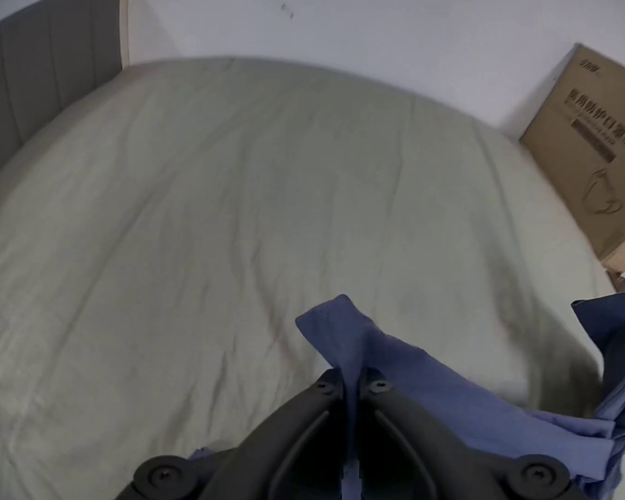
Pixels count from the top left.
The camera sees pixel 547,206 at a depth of 44.8cm.
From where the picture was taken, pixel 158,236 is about 24.5cm away.
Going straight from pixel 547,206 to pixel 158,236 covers 75.0cm.
